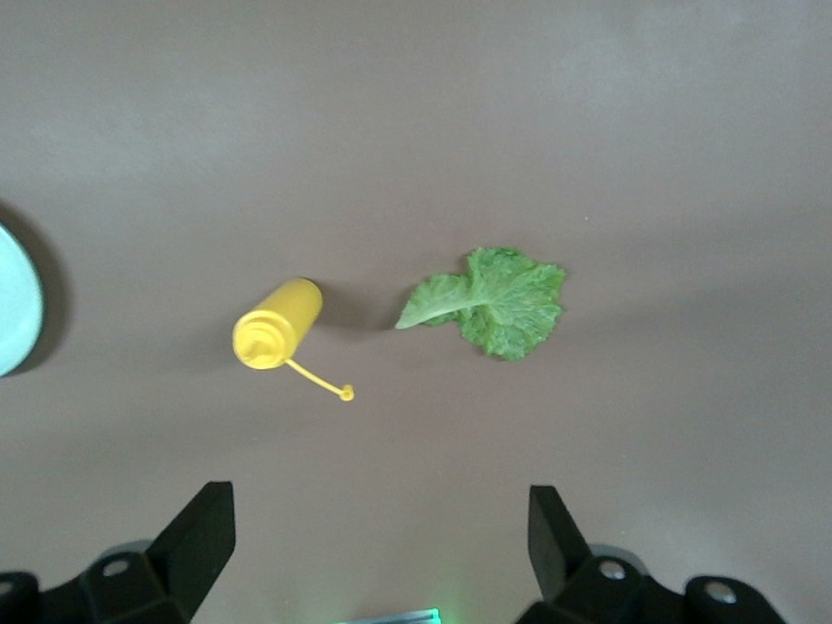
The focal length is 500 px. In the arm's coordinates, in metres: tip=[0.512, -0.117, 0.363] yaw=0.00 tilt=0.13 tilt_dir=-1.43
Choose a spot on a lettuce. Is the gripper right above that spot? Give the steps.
Lettuce: at (493, 300)
Spot straight below the gripper: (397, 284)
Gap right in the image ≈ 0.095 m
Gap up in the image ≈ -0.013 m
Image right, in the arm's axes = (cos(yaw), sin(yaw)) = (cos(0.00), sin(0.00)) = (1.000, 0.000)
Image up, in the arm's axes = (-sin(yaw), cos(yaw)) = (0.000, 1.000)
Move = gap right × image right + gap up × image up = 0.095 × (1.000, 0.000) + (-0.013) × (0.000, 1.000) = (0.095, -0.013) m
New position = tip + move = (0.512, -0.117) + (0.095, -0.013) = (0.607, -0.130) m
Length of the move = √(0.095² + (-0.013)²) = 0.096 m
Lined up (within 0.02 m)? 0.096 ≥ 0.02, so no
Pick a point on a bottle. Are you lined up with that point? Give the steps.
Bottle: at (276, 325)
Spot straight below the gripper: (397, 284)
Gap right in the image ≈ -0.091 m
Gap up in the image ≈ -0.003 m
Image right, in the arm's axes = (cos(yaw), sin(yaw)) = (cos(0.00), sin(0.00)) = (1.000, 0.000)
Image up, in the arm's axes = (-sin(yaw), cos(yaw)) = (0.000, 1.000)
Move = gap right × image right + gap up × image up = -0.091 × (1.000, 0.000) + (-0.003) × (0.000, 1.000) = (-0.091, -0.003) m
New position = tip + move = (0.512, -0.117) + (-0.091, -0.003) = (0.421, -0.120) m
Length of the move = √((-0.091)² + (-0.003)²) = 0.091 m
Lined up (within 0.02 m)? 0.091 ≥ 0.02, so no
